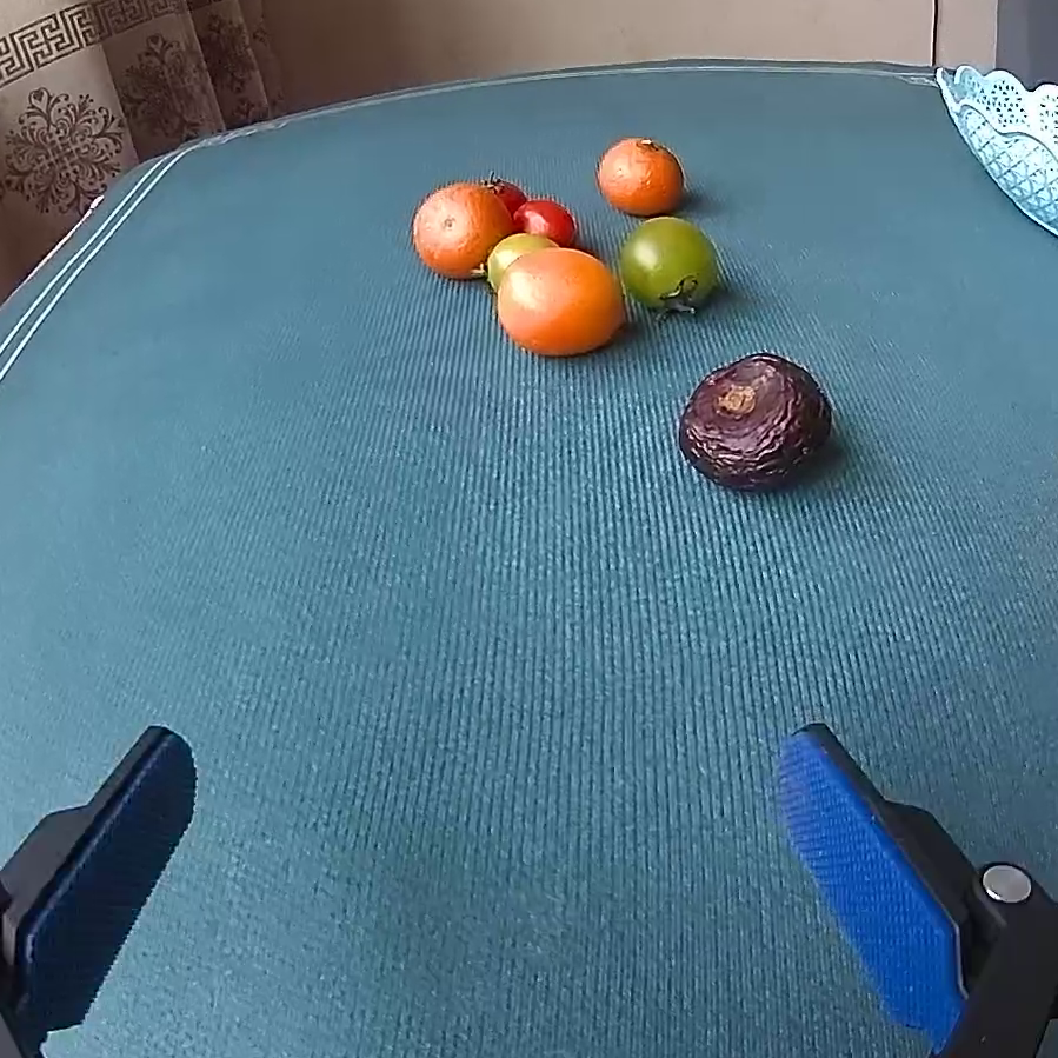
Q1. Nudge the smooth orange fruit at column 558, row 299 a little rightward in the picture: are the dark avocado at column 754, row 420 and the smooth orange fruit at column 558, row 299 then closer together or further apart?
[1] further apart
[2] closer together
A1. [2]

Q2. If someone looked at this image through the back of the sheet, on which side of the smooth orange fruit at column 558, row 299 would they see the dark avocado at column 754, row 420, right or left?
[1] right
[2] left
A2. [2]

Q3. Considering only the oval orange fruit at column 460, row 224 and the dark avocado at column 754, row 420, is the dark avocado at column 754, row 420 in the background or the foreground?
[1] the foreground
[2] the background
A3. [1]

